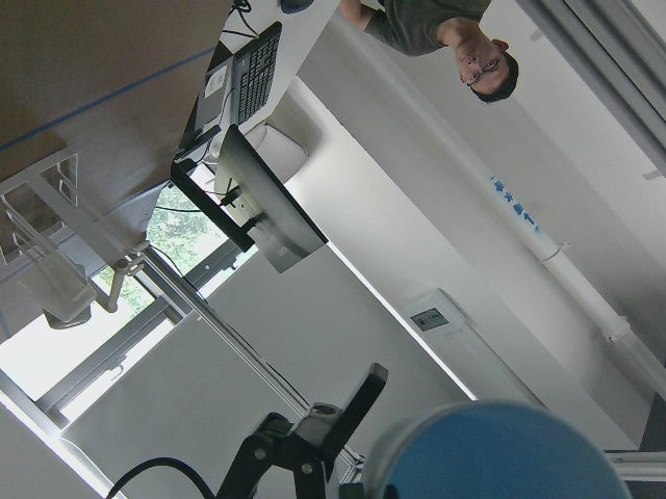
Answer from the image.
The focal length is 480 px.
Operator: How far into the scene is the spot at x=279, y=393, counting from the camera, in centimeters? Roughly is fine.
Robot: about 138 cm
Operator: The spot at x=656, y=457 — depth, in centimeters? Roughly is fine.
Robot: about 72 cm
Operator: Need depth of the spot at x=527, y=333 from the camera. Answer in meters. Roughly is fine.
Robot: about 2.47 m
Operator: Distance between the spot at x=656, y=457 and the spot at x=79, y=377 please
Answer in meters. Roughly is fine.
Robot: about 2.40 m
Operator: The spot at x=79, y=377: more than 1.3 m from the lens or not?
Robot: yes
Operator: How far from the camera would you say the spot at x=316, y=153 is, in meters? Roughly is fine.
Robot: about 2.55 m
